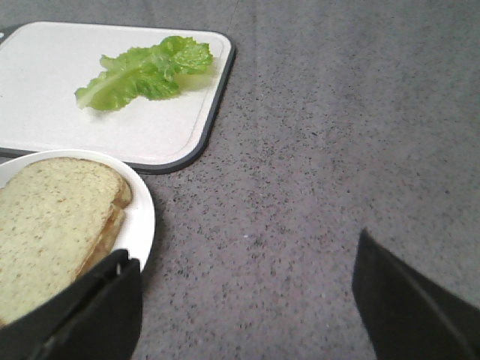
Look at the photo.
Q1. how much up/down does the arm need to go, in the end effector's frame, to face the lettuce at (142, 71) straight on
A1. Up 0.031 m

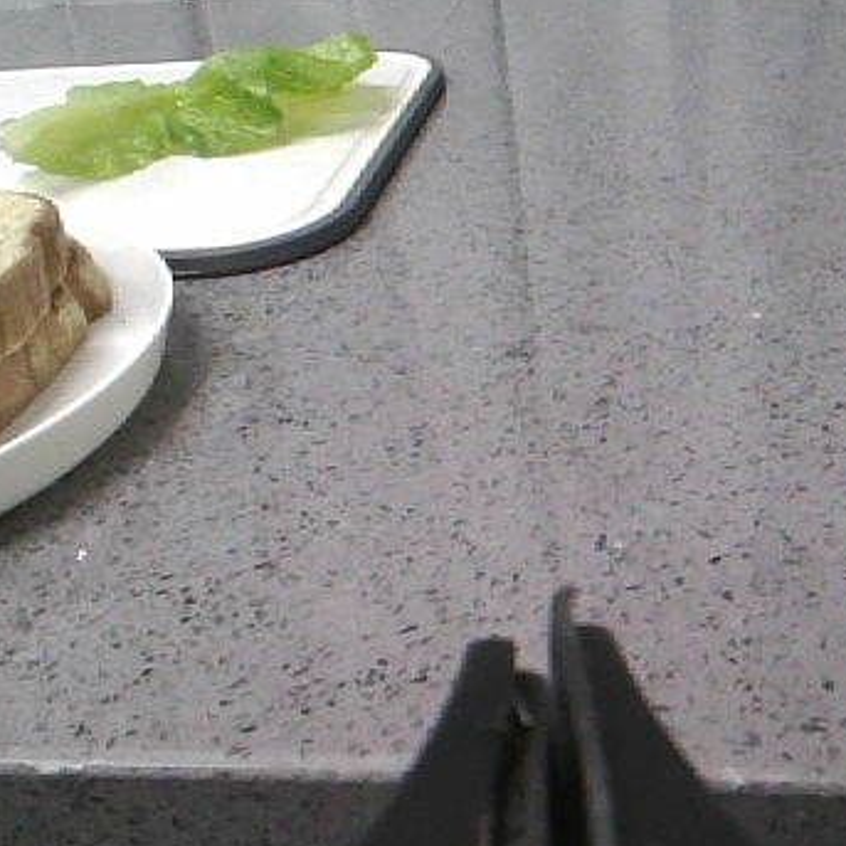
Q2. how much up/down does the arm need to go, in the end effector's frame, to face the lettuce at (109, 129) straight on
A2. Up 0.003 m

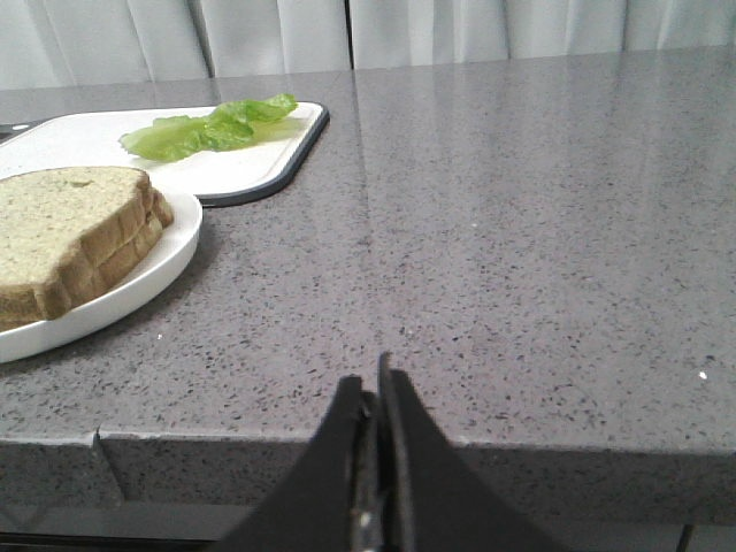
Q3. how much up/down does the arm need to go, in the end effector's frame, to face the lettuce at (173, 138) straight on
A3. Up 0.003 m

